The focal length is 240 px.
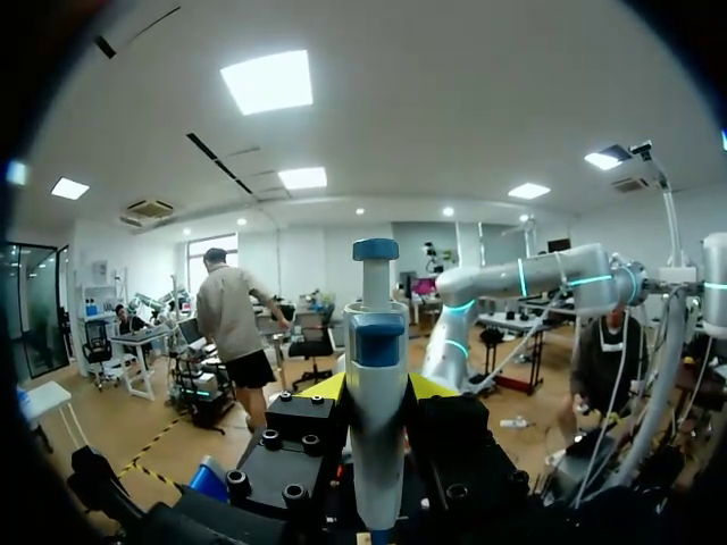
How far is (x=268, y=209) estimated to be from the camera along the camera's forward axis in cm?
378.1

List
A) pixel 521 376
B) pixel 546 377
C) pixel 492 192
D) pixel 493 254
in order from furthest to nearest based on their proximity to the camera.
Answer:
pixel 493 254, pixel 492 192, pixel 521 376, pixel 546 377

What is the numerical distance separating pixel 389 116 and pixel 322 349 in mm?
2444

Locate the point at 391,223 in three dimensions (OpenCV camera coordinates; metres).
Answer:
(0.387, -1.421, 5.514)

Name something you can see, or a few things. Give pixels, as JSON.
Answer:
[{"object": "pipette", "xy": [375, 342]}]

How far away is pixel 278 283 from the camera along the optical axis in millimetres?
5040

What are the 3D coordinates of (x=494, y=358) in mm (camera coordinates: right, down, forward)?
(1441, 894, 2555)

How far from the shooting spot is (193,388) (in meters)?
1.520

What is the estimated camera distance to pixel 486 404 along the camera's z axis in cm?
192.0

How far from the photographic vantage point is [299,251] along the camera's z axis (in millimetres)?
5111

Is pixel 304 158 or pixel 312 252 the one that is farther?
pixel 312 252

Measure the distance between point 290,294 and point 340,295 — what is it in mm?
1108

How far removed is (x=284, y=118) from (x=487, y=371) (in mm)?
3323

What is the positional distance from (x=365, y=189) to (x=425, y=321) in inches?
118.61

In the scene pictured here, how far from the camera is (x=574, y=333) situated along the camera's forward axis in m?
3.410

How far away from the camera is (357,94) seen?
1.445 metres

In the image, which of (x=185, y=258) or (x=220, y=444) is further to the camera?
(x=185, y=258)

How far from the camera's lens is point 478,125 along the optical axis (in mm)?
1826
